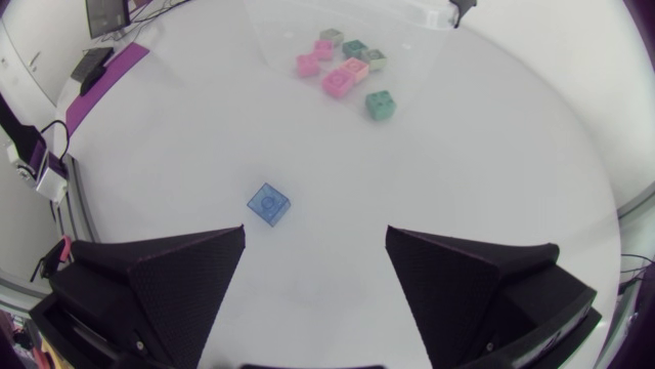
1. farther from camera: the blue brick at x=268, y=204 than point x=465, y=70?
No
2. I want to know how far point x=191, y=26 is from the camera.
I'd say 49.2 centimeters.
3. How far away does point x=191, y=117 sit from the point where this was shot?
It's about 31.7 centimeters away.
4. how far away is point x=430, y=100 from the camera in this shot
Around 31.3 centimeters.
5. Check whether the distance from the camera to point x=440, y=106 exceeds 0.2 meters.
Yes
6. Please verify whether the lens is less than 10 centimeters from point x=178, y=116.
No
